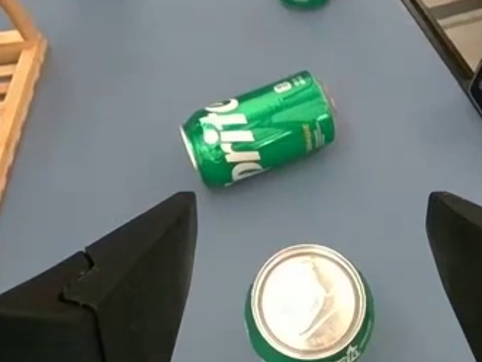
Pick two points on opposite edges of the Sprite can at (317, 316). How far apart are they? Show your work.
Physical size ≈ 6.2 cm
Endpoints: (244, 316), (373, 316)
Size in pixels = 373 - 244 = 129 px
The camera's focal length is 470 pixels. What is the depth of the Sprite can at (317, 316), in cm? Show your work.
Distance from the camera = focal length · physical size / size in pixels = 470 · 6.2 / 129 = 22.6 cm
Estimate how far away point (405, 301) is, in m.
0.341
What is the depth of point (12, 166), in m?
0.444
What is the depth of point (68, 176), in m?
0.432
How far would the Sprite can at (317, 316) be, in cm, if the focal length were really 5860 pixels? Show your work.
Distance from the camera = focal length · physical size / size in pixels = 5860 · 6.2 / 129 = 281.6 cm
